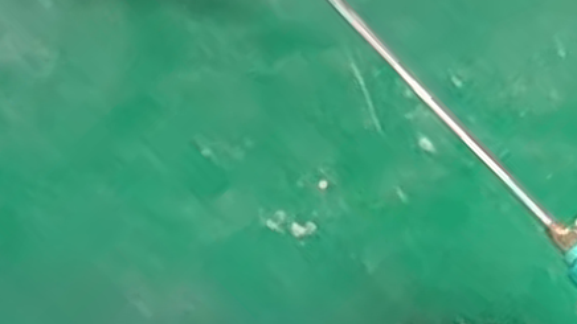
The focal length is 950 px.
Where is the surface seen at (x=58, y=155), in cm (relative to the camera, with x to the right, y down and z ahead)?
(-33.9, -1.1, 142.6)

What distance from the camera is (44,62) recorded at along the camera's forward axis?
1546 mm

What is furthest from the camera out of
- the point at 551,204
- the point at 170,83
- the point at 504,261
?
the point at 170,83

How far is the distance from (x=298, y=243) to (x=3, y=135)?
0.49 metres

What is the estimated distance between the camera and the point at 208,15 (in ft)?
5.17

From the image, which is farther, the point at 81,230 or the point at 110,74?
the point at 110,74

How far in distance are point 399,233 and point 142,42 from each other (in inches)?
21.88

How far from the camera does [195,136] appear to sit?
4.719 ft

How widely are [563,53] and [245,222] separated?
56.2 centimetres

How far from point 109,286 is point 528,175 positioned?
2.024ft

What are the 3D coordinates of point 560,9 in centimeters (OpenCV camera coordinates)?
(43.9, -24.5, 150.1)

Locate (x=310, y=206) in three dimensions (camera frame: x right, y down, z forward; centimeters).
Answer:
(3.1, 6.3, 134.7)

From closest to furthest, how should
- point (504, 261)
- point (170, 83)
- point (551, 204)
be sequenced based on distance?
point (504, 261), point (551, 204), point (170, 83)

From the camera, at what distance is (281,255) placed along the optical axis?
1310 mm

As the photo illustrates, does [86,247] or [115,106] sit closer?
[86,247]

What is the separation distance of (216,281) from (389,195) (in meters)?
0.27

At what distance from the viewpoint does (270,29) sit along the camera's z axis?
1.53 m

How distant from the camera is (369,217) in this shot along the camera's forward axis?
4.348 feet

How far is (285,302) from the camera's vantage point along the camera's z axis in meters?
1.27

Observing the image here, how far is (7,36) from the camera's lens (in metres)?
1.59

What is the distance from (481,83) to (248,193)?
15.30 inches

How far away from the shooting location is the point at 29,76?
152.6 centimetres
